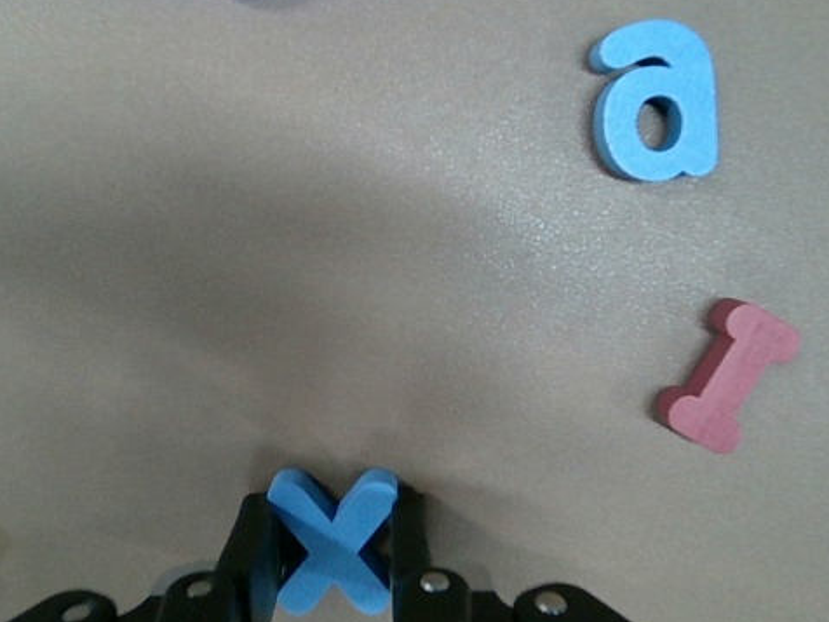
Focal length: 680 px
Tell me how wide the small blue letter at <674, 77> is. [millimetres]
About 24 mm across.
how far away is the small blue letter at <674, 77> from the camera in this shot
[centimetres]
Its depth is about 13.8 cm.
